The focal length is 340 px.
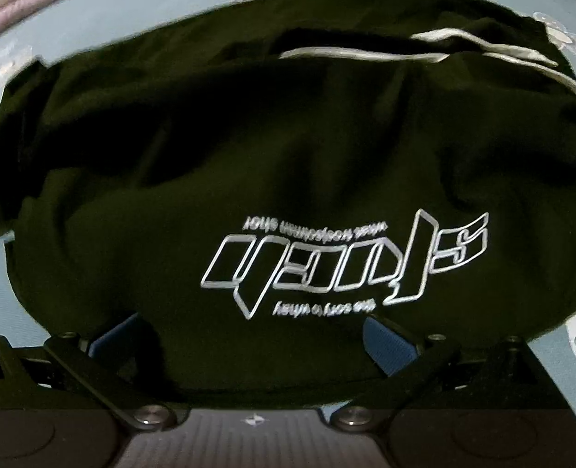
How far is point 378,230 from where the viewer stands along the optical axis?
17.1 centimetres

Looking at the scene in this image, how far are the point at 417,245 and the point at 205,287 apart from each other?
0.343 ft

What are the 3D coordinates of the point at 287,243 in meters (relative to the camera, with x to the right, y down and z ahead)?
(0.000, 0.004, 0.159)

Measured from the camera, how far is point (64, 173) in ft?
0.512

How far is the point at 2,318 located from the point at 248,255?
195mm

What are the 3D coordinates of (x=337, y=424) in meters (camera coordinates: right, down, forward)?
(0.010, 0.035, 0.057)

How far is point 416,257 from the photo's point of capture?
0.162 metres

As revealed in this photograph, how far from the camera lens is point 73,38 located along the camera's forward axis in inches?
16.67

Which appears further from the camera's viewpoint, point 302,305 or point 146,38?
point 146,38

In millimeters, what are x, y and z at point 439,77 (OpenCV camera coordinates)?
(99, -100, 189)

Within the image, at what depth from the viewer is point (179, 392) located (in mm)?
135

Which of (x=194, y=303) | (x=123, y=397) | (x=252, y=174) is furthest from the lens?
(x=252, y=174)

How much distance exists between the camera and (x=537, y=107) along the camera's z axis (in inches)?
6.54

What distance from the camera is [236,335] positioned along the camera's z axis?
143 millimetres

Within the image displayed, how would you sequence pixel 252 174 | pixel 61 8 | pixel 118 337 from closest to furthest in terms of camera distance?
pixel 118 337 < pixel 252 174 < pixel 61 8

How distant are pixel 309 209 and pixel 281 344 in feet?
0.224

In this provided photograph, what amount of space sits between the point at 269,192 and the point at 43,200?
0.417ft

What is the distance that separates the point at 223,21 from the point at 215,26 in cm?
1.1

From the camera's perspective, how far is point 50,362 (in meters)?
0.072

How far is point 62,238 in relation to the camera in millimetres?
153

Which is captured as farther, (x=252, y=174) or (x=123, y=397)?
(x=252, y=174)

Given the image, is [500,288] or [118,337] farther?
[500,288]

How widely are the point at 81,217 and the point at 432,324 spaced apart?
0.181m
